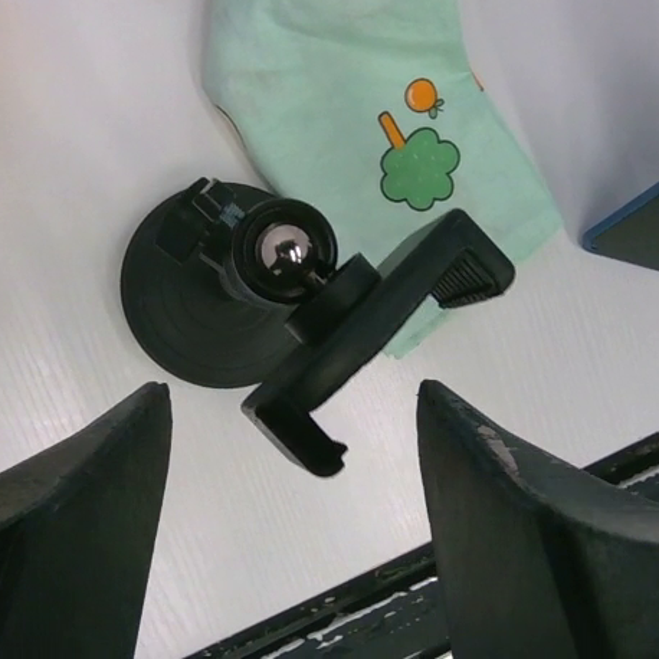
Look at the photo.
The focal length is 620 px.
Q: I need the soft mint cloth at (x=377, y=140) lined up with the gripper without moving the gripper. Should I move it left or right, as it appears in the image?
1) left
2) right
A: 1
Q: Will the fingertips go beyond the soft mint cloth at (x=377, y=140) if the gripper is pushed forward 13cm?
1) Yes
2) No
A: 2
